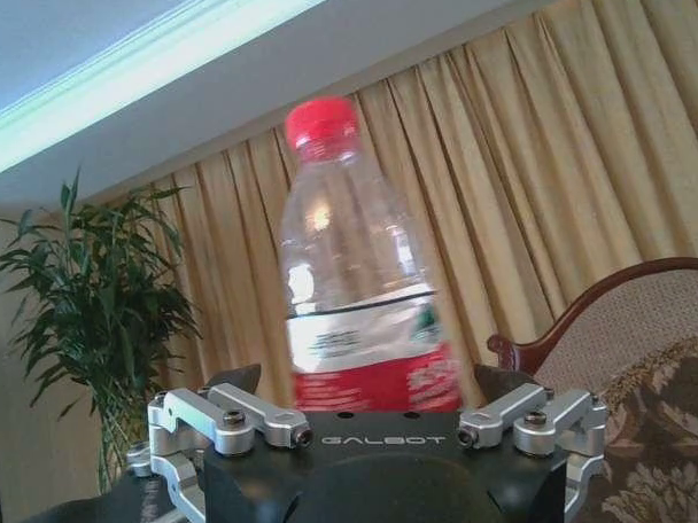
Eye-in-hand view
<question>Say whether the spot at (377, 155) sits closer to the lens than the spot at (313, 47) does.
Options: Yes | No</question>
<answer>No</answer>
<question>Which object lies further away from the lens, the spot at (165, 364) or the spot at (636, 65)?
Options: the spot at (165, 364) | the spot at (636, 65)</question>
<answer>the spot at (165, 364)</answer>
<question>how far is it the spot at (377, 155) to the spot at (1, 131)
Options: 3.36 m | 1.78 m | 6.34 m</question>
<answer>1.78 m</answer>
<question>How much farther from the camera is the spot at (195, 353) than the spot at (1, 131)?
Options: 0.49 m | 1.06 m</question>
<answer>0.49 m</answer>
